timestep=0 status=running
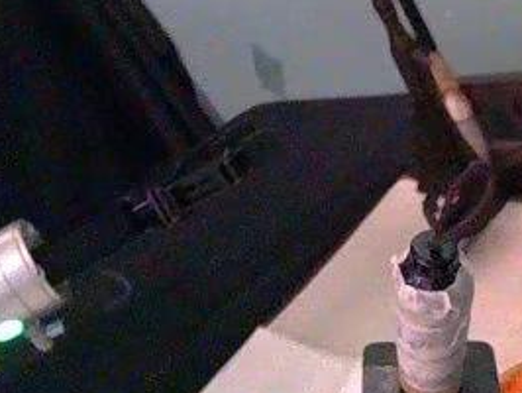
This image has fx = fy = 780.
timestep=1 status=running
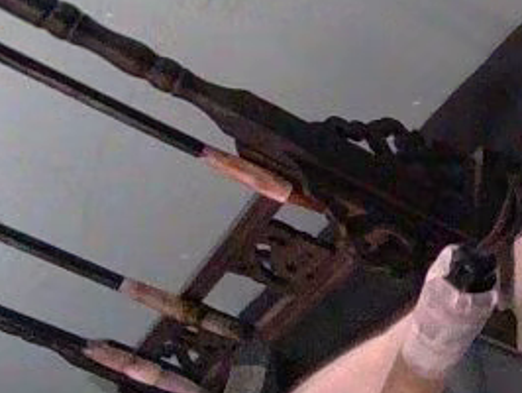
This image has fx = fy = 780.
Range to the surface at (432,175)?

roughly 0.327 metres

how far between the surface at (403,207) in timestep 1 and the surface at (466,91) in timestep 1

roughly 0.174 metres

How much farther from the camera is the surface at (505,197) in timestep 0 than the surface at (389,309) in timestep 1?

0.081 metres

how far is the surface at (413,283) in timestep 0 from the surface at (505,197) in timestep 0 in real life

roughly 0.399 metres

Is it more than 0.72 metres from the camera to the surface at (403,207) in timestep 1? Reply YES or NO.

NO

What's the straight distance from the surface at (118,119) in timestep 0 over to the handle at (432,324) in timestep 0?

roughly 0.986 metres

